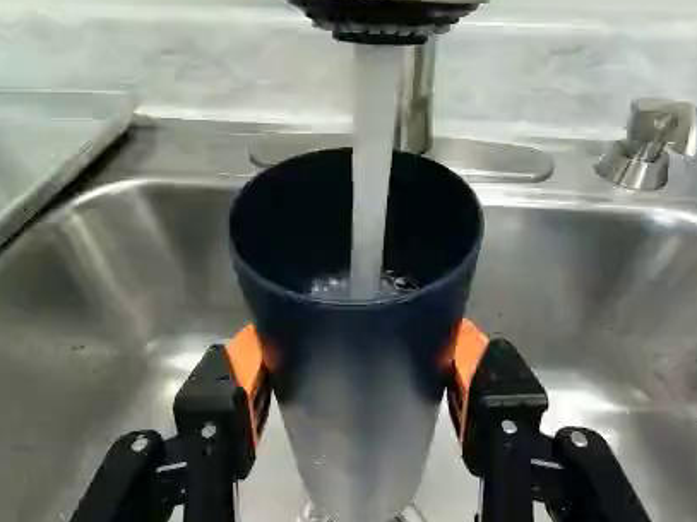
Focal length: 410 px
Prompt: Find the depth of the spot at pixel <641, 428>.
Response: 14.4 inches

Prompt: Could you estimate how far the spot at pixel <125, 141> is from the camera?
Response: 15.5 inches

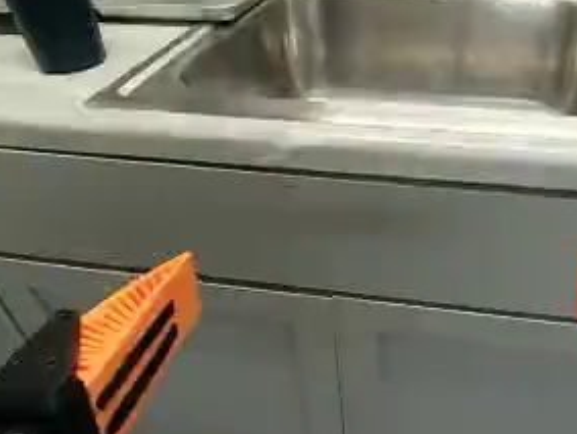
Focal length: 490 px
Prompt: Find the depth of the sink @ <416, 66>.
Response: 31.8 inches

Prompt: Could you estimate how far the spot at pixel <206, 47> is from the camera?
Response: 24.4 inches

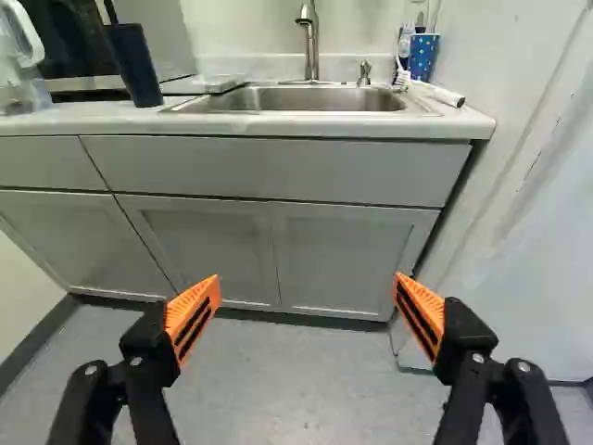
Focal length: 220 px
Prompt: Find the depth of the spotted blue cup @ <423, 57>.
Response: 28.1 inches

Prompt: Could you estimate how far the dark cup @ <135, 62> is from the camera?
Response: 19.7 inches

